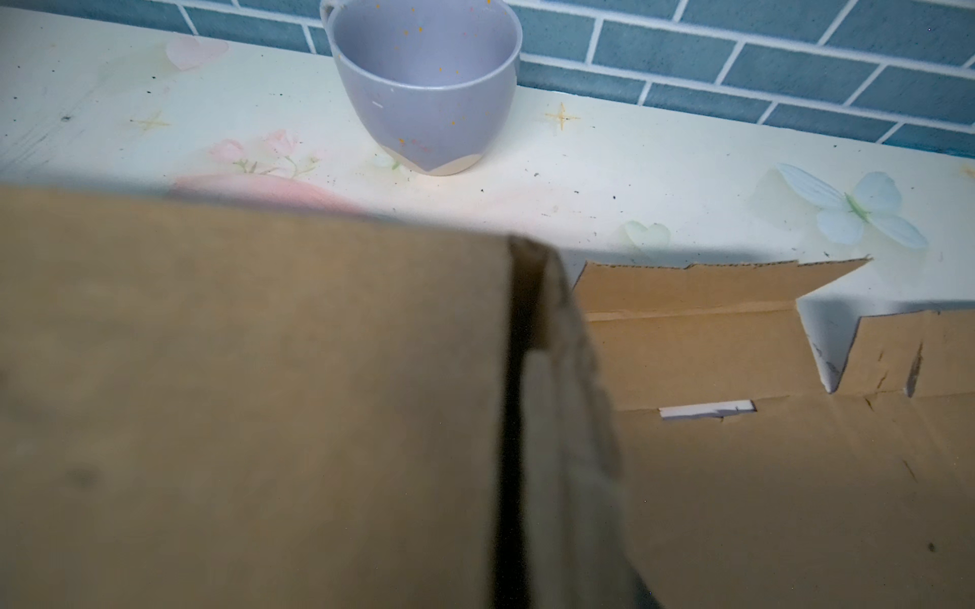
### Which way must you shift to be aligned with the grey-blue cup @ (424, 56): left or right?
For the grey-blue cup @ (424, 56), it's left.

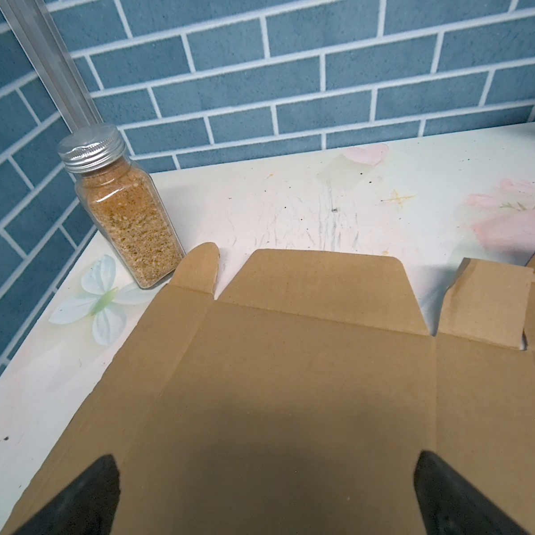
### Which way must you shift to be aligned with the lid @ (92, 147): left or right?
For the lid @ (92, 147), it's left.

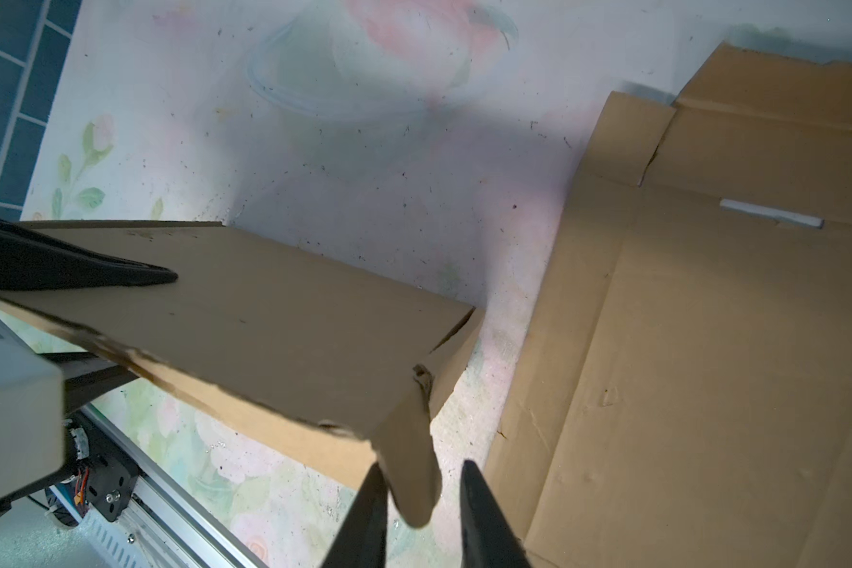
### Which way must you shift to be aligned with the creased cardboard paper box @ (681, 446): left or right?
For the creased cardboard paper box @ (681, 446), it's right.

